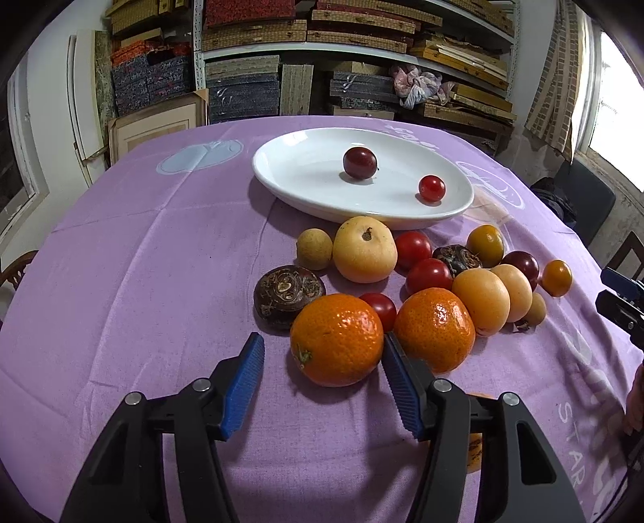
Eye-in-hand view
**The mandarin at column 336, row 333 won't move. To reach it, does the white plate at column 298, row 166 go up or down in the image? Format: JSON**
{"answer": "down"}

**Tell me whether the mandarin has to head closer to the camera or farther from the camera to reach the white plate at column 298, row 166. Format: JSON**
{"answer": "farther"}

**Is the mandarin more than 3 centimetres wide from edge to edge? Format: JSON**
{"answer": true}

